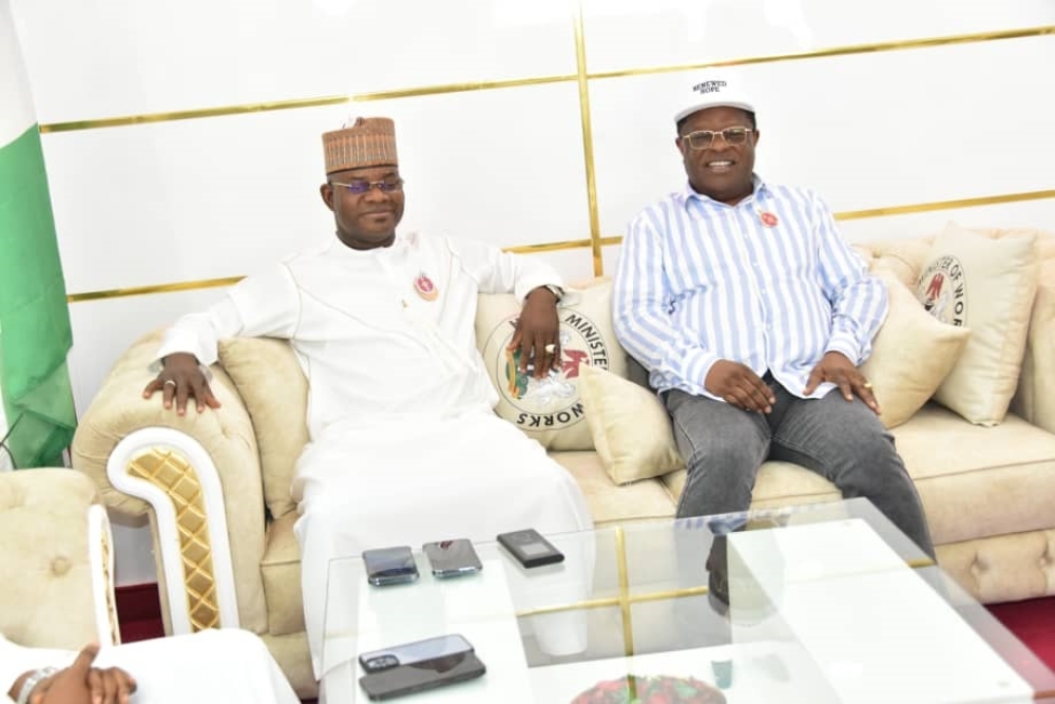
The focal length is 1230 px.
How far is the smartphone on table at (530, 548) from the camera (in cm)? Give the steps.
Edges: (496, 537), (564, 559)
True span across the view ≈ 13.0 cm
Apparent span = √((564 - 496)² + (559 - 537)²) = 71 px
Depth = focal length × true span / apparent span = 1230 × 13.0 / 71 = 225.2 cm
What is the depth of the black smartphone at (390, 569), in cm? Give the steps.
Edges: (365, 569), (415, 562)
True span across the view ≈ 9.2 cm
Apparent span = √((415 - 365)² + (569 - 562)²) = 50 px
Depth = focal length × true span / apparent span = 1230 × 9.2 / 50 = 226.3 cm
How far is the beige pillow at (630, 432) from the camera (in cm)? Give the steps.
Edges: (582, 363), (621, 485)
True span across the view ≈ 30.4 cm
Apparent span = √((621 - 582)² + (485 - 363)²) = 128 px
Depth = focal length × true span / apparent span = 1230 × 30.4 / 128 = 292.1 cm
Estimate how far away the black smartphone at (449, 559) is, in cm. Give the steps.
Edges: (426, 559), (480, 559)
True span across the view ≈ 9.7 cm
Apparent span = 480 - 426 = 54 px
Depth = focal length × true span / apparent span = 1230 × 9.7 / 54 = 220.9 cm
